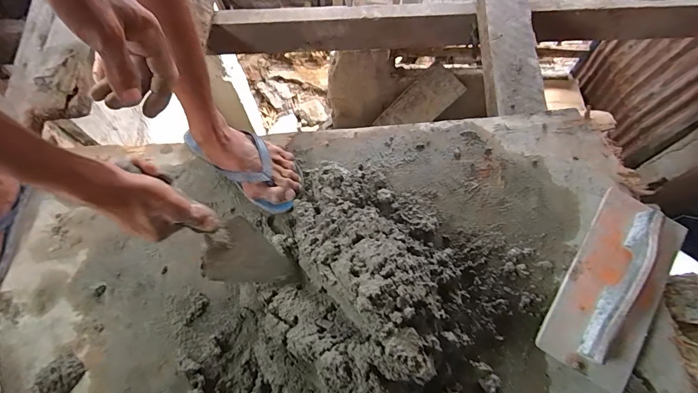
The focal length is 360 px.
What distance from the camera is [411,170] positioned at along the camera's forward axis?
2.014 feet

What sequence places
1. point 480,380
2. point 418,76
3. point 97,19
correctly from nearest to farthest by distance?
1. point 97,19
2. point 480,380
3. point 418,76

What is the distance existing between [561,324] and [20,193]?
0.887m

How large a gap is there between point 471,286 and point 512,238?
0.103 metres

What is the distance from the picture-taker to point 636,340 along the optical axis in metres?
0.517

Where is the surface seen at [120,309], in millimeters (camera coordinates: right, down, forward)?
(-346, 172, 554)

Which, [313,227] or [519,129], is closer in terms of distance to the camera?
[313,227]

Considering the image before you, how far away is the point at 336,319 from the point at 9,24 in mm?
1008

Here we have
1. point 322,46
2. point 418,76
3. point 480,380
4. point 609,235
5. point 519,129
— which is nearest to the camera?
point 480,380

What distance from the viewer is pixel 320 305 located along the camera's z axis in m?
0.504

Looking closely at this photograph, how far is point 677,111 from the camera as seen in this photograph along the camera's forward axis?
183.9cm

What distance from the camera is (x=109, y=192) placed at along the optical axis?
12.57 inches

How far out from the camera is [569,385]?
509 millimetres

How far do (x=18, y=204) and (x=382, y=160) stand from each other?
0.612 metres

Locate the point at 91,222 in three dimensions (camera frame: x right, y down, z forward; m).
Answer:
(-0.422, 0.043, 0.604)

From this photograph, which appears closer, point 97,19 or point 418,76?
point 97,19

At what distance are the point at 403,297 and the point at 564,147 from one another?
418 millimetres

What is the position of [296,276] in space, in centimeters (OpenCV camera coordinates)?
(-7.7, 11.8, 53.1)

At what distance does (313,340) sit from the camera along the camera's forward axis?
0.461 m

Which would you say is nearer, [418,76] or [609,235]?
[609,235]

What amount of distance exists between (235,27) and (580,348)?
1000 millimetres

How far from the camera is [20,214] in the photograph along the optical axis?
61.3 cm

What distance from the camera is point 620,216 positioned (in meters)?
0.558
